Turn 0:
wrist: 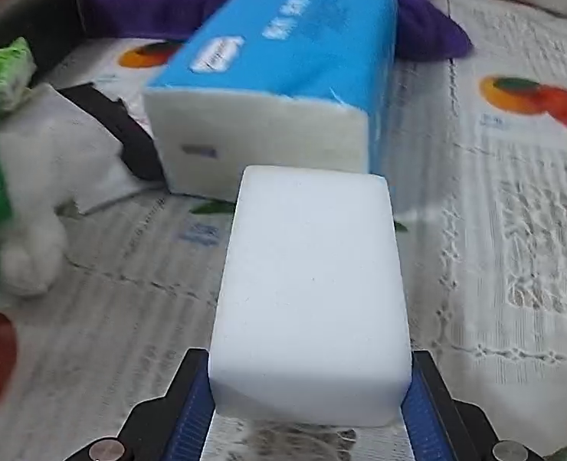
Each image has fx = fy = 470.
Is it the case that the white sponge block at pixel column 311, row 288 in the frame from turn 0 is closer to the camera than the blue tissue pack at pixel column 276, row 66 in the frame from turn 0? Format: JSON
{"result": true}

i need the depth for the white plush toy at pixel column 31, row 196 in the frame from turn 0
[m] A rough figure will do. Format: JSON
{"result_m": 0.17}

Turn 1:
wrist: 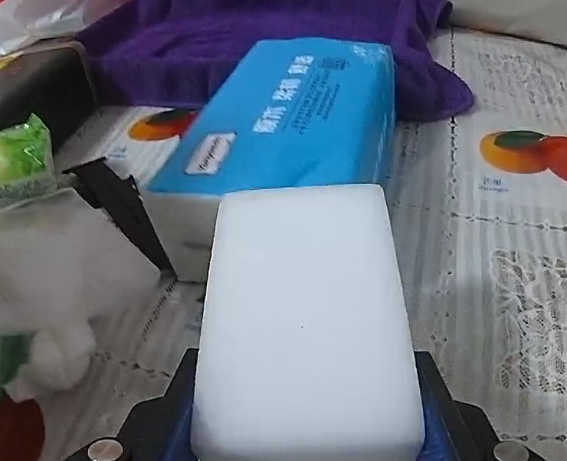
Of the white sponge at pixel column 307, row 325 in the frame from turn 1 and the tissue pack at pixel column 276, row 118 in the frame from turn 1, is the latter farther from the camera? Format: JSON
{"result": true}

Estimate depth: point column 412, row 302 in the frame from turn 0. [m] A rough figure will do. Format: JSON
{"result_m": 0.16}

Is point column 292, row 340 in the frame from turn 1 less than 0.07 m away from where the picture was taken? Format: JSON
{"result": false}

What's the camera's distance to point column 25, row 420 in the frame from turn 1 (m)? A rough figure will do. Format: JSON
{"result_m": 0.17}

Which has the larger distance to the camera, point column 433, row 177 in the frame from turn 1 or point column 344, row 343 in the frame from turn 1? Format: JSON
{"result": "point column 433, row 177 in the frame from turn 1"}

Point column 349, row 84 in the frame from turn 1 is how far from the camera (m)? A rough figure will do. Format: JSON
{"result_m": 0.22}

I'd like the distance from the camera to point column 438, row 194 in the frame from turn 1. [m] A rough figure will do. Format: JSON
{"result_m": 0.24}

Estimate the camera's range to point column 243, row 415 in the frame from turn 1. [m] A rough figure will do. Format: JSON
{"result_m": 0.09}

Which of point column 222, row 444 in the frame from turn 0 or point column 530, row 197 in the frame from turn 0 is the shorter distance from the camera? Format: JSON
{"result": "point column 222, row 444 in the frame from turn 0"}

